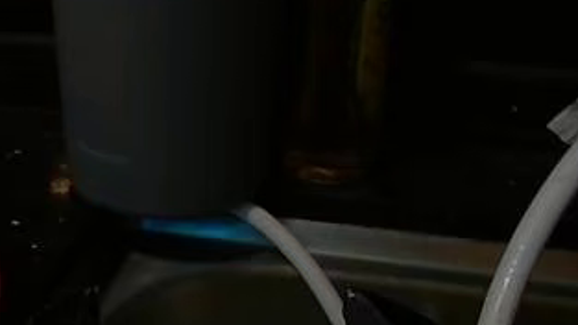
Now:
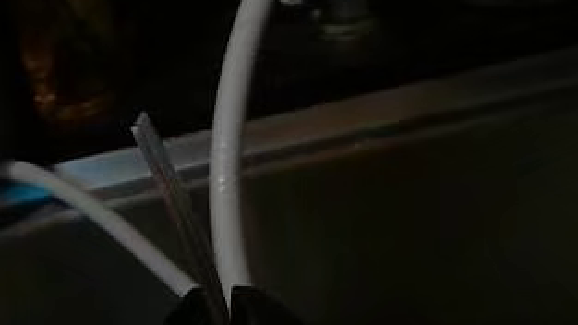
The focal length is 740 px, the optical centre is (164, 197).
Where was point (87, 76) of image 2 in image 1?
[344, 147]
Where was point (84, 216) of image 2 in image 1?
[299, 276]
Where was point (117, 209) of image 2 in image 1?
[333, 280]
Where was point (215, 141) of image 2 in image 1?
[495, 278]
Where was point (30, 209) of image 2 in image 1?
[251, 252]
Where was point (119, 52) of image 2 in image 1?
[378, 133]
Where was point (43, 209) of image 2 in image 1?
[263, 256]
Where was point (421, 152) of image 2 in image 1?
out of view
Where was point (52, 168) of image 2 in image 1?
[284, 222]
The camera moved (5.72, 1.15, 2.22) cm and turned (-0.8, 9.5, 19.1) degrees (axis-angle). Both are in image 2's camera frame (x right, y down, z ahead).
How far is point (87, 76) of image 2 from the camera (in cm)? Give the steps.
Match in image 1: (344, 147)
Lens distortion: small
Without the rotation = (344, 147) rotated by (0.8, -9.5, -19.1) degrees = (193, 103)
Disparity in x = 193 - 87 = 106 px
Pixels from centre = 193 - 164 = 29 px
Depth = (focal length * move right - pixels from centre * move ahead) / disparity = (740 * 5.72 - 29 * 2.22) / 106 = (4232.8 - 64.38) / 106 = 4168.42 / 106 = 39.3 cm
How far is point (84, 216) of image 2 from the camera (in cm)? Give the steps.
Match in image 1: (299, 276)
Lens distortion: small
Without the rotation = (299, 276) rotated by (0.8, -9.5, -19.1) degrees = (193, 237)
Disparity in x = 193 - 84 = 109 px
Pixels from centre = 193 - 164 = 29 px
Depth = (focal length * move right - pixels from centre * move ahead) / disparity = (740 * 5.72 - 29 * 2.22) / 109 = (4232.8 - 64.38) / 109 = 4168.42 / 109 = 38.2 cm
